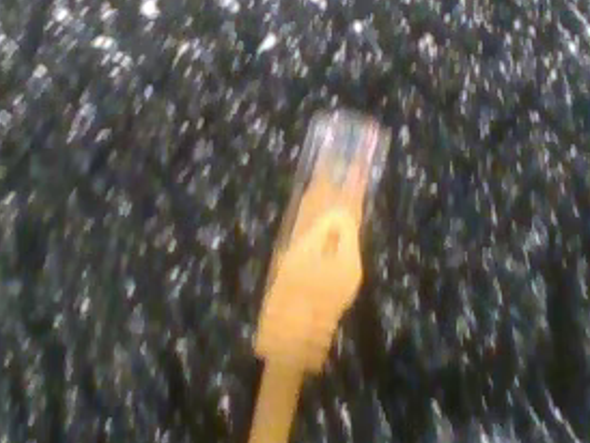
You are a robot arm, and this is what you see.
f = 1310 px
Q: how far is pixel (x=173, y=282) from pixel (x=162, y=241) in real life
I need it in metres. Leave out the unit.
A: 0.007
Q: What distance is there between pixel (x=209, y=173) and pixel (x=464, y=39) (metres)? Leave out the unit.
A: 0.043
Q: how far apart pixel (x=517, y=52) and pixel (x=349, y=394)
I need it in metres. Leave out the unit.
A: 0.058
Q: distance from camera to pixel (x=173, y=282) (metres)? Leave out the unit.
A: 0.202
Q: Depth to pixel (x=517, y=52), please. I need it in metres. Leave out the unit.
A: 0.199
